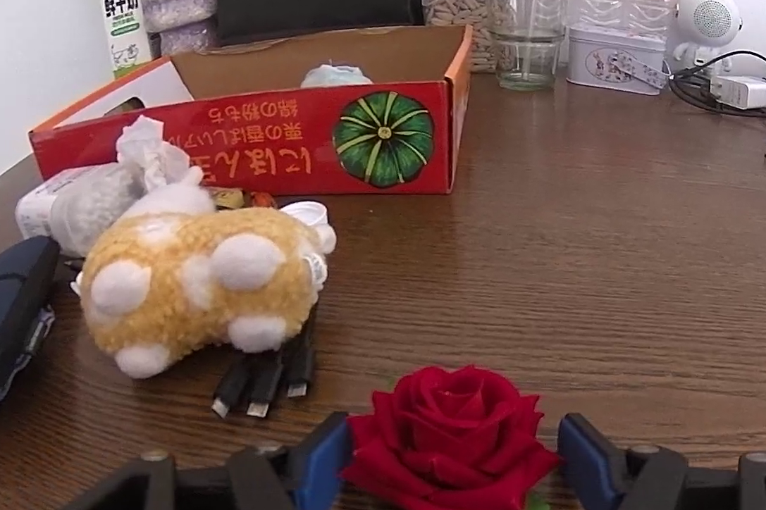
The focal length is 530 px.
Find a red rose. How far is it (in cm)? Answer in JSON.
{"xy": [449, 447], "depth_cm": 12.0}
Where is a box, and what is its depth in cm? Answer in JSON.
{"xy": [235, 107], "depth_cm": 27.7}
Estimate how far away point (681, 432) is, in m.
0.170
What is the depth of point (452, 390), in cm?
13.7
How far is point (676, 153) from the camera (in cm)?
37.3
